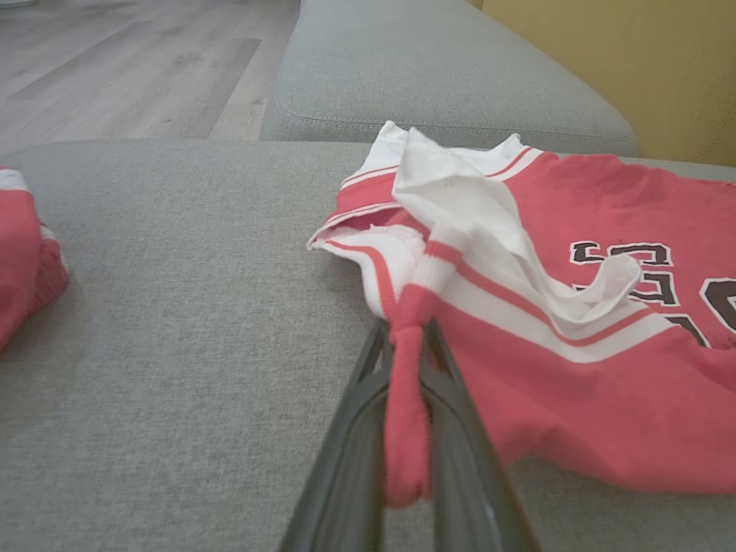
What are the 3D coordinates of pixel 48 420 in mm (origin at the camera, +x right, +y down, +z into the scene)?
(-120, 54, 145)

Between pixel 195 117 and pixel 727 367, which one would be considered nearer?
pixel 727 367

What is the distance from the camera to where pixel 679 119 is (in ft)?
1.69

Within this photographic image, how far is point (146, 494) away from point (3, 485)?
0.05 m

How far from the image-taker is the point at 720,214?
0.25 metres

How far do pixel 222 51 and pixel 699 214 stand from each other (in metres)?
2.07

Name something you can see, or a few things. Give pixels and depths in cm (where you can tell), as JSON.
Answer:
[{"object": "strip", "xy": [404, 399]}, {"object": "yellow backrest", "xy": [680, 60], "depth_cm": 50.7}]

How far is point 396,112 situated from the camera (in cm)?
49.0

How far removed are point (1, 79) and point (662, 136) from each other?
2095mm

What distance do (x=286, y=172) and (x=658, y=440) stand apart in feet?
0.90

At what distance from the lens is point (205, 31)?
2.08 meters

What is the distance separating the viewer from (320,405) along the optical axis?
0.489ft

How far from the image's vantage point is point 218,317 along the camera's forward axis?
0.18 meters

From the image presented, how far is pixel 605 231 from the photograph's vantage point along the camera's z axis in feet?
0.76

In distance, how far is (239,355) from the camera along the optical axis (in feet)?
0.54

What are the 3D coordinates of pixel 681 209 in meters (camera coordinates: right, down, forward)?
(0.232, -0.050, 0.255)

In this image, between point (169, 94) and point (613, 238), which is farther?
point (169, 94)
